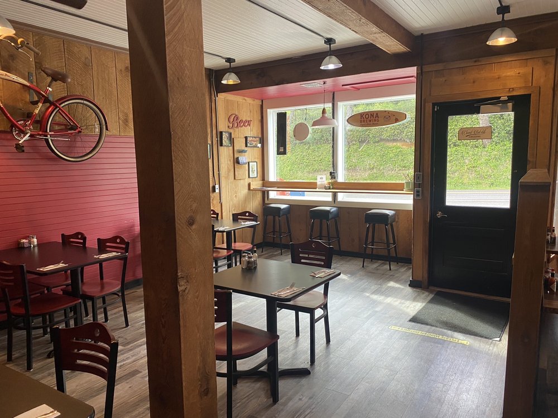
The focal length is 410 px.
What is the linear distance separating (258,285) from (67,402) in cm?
149

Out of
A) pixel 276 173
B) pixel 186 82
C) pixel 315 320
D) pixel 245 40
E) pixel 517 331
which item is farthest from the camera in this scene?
pixel 276 173

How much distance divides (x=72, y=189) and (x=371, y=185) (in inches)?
168

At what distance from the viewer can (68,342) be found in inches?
70.0

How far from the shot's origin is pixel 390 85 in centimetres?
630

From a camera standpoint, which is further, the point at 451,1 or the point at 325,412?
the point at 451,1

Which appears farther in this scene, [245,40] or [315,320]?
[245,40]

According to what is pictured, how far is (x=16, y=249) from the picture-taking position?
3955mm

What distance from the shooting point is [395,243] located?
6.09 metres

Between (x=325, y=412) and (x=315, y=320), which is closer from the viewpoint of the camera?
(x=325, y=412)

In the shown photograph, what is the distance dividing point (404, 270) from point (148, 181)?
4.81m

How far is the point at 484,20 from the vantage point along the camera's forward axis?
415 centimetres

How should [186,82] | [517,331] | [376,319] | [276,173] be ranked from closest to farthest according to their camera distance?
1. [186,82]
2. [517,331]
3. [376,319]
4. [276,173]

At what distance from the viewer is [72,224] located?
456cm

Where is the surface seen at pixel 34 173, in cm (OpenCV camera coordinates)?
(-246, -36, 416)

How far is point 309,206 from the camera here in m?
7.10

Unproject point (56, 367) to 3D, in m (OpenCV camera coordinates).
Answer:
(-0.95, 0.67, 1.75)

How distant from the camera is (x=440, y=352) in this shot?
3.32 m

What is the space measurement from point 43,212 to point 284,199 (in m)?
4.03

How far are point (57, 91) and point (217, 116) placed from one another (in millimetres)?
2528

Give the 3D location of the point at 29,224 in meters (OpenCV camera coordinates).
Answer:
(-2.51, 0.16, 4.16)

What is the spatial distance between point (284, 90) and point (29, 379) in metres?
5.67

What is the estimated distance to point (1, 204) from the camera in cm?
392
